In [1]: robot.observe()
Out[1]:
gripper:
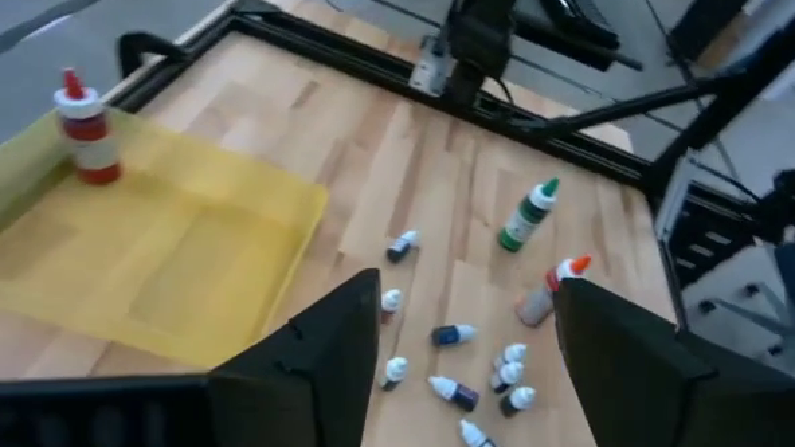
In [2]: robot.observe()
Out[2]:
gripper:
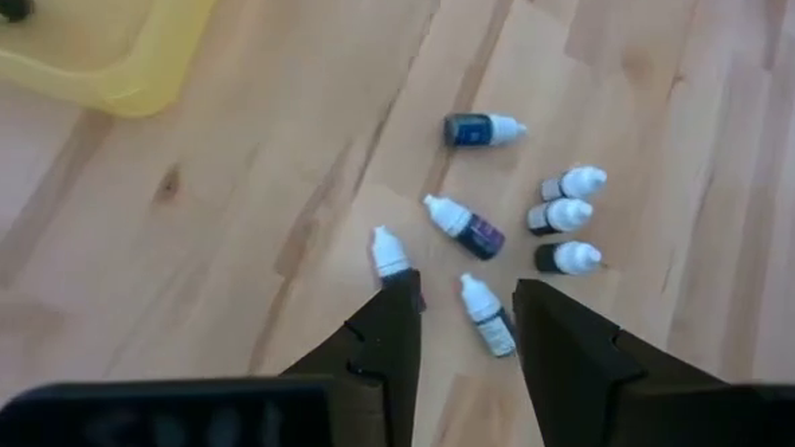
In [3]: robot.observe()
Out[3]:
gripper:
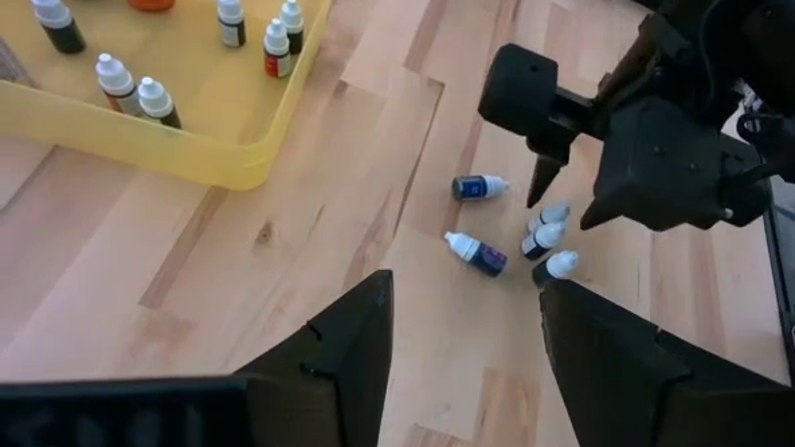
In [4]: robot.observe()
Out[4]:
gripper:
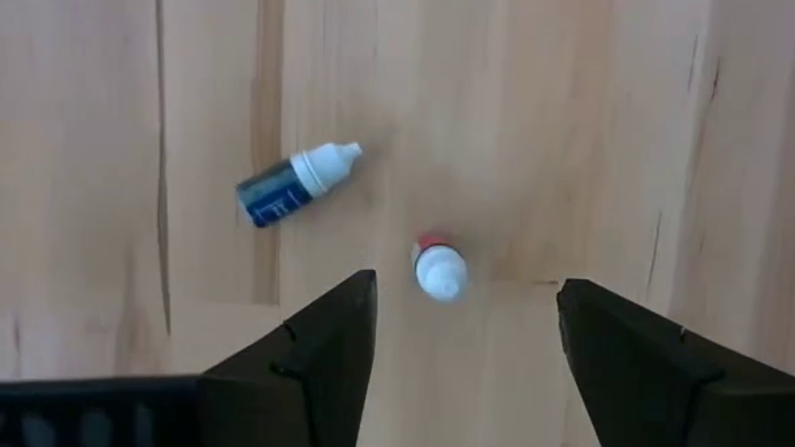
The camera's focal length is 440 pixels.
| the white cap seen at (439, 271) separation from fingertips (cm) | 4.2 |
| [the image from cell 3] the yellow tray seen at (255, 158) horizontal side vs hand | left |
